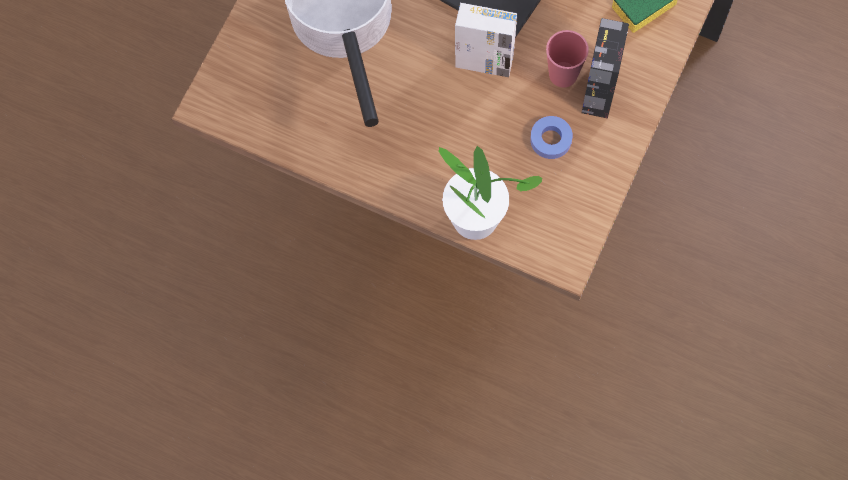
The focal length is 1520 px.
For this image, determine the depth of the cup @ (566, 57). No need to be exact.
About 2.4 m
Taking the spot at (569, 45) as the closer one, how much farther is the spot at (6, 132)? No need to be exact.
About 1.0 m
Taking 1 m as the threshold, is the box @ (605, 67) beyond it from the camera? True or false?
True
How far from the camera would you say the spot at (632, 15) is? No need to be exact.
About 2.4 m
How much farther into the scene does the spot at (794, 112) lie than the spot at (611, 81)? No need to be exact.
About 1.1 m
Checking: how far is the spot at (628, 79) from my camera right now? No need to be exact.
About 2.4 m
